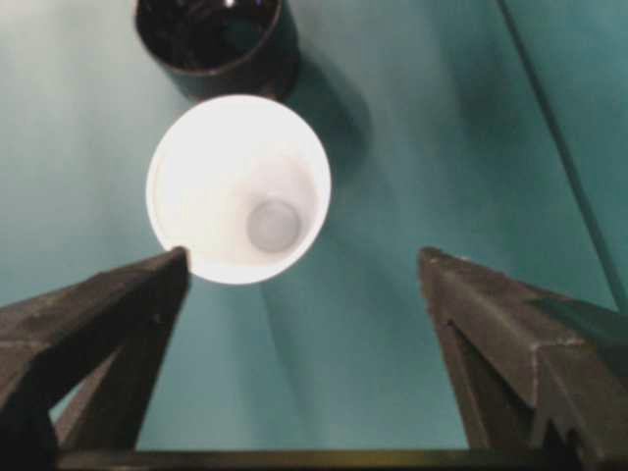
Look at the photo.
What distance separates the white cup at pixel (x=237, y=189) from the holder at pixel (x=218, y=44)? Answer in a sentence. The actual distance between the white cup at pixel (x=237, y=189) and the holder at pixel (x=218, y=44) is close to 8.8 cm.
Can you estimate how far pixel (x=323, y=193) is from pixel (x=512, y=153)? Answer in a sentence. A string stretched from pixel (x=512, y=153) to pixel (x=323, y=193) would measure 12.1 cm.
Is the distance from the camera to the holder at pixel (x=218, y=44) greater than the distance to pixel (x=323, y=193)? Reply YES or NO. YES
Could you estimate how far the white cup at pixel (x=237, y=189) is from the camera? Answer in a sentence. The white cup at pixel (x=237, y=189) lies at roughly 31.3 cm from the camera.
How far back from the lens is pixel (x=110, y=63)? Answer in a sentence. The estimated depth of pixel (x=110, y=63) from the camera is 35.7 cm.
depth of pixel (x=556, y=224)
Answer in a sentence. The depth at pixel (x=556, y=224) is 30.8 cm.
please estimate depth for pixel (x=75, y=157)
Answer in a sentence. As far as I can tell, pixel (x=75, y=157) is 34.8 cm from the camera.
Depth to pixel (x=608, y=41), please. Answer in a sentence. Pixel (x=608, y=41) lies at roughly 32.3 cm from the camera.
